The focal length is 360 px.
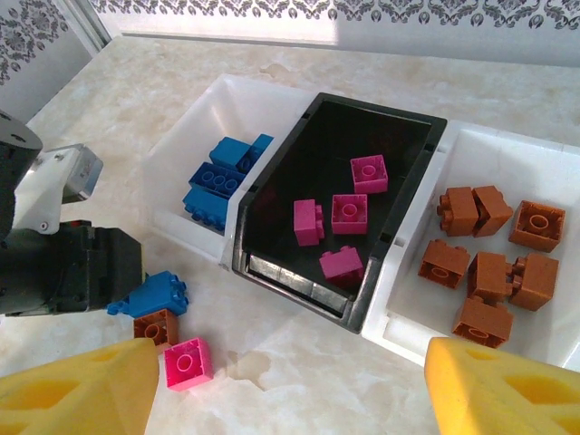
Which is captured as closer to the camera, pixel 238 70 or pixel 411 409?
pixel 411 409

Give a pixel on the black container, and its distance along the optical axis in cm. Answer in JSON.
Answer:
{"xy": [300, 281], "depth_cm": 28.0}

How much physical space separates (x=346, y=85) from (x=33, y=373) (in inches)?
17.95

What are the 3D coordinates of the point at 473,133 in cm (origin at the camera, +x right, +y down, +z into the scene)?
(14.4, -6.9, 27.8)

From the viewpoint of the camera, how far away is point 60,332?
0.347m

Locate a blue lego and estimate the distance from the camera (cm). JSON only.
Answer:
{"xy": [154, 294], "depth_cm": 31.2}

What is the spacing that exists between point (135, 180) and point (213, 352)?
0.807 feet

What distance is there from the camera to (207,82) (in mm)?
523

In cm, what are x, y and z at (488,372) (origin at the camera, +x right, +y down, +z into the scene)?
(3.9, 3.0, 7.0)

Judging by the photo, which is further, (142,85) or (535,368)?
(142,85)

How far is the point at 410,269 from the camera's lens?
0.307m

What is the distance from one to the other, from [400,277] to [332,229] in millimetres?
91

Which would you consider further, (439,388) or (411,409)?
(411,409)

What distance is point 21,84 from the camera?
60.7 centimetres

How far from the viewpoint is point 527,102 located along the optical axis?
0.384m

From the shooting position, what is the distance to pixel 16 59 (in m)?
0.594

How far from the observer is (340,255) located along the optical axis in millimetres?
293

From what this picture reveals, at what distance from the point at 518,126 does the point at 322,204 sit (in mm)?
223

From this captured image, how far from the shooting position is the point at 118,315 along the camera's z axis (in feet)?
1.128
